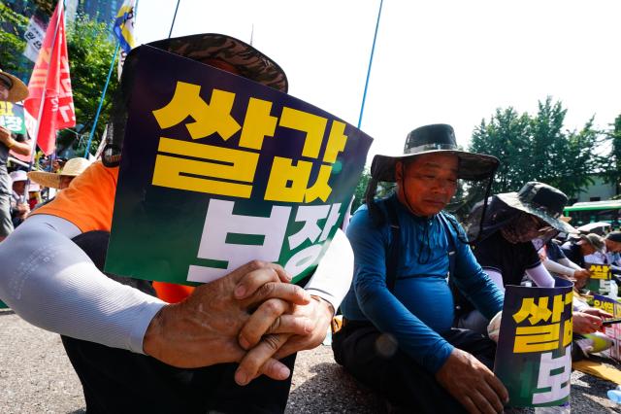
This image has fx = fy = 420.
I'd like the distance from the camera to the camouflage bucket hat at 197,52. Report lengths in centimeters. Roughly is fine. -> 75cm
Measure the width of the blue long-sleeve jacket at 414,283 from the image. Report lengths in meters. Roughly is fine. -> 0.47m
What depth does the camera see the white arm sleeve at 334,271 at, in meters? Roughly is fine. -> 0.76m
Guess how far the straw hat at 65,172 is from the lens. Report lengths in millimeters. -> 2119mm
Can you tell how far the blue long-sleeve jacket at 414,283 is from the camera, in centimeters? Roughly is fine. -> 118cm
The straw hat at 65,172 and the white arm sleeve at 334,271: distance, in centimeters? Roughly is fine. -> 189cm
